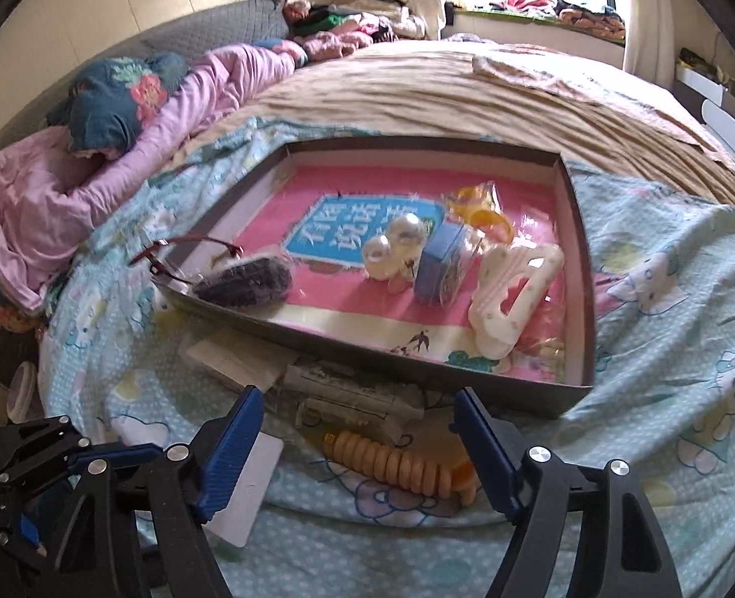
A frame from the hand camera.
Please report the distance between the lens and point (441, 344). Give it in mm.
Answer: Roughly 167 mm.
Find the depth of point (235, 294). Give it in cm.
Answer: Approximately 19.3 cm.
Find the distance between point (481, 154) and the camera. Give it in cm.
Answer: Around 25.4 cm.
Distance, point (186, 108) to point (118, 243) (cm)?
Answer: That's roughly 47.0 cm.
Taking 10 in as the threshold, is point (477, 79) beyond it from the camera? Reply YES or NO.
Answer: YES
